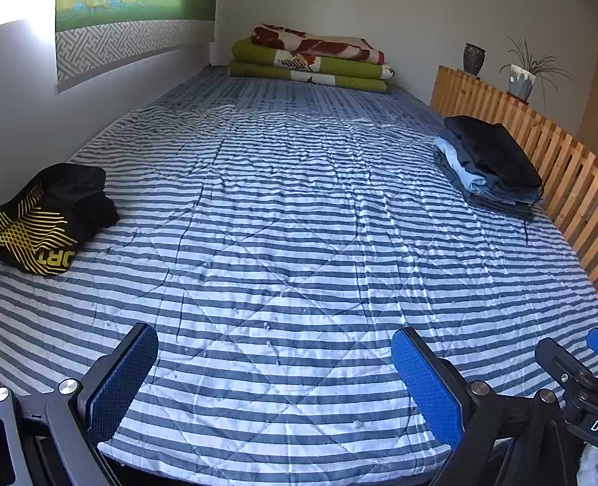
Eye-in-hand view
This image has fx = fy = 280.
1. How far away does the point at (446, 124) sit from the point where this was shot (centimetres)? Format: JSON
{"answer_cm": 65.5}
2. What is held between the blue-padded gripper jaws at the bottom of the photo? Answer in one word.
Nothing
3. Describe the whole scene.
A bed with a blue-grey and white striped cover fills most of the view, with folded green and red bedding at the far end. A black and yellow item lies on the left, a stack of folded dark and blue clothes sits on the right, and a wooden slatted panel with two pots on it runs along the right side. Black gripper jaws with blue pads reach in from the bottom.
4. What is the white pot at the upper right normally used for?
It is used to hold a growing plant.
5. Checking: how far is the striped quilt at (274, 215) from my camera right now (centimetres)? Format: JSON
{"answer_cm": 46.5}
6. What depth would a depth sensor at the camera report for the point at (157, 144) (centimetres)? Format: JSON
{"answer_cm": 62.5}
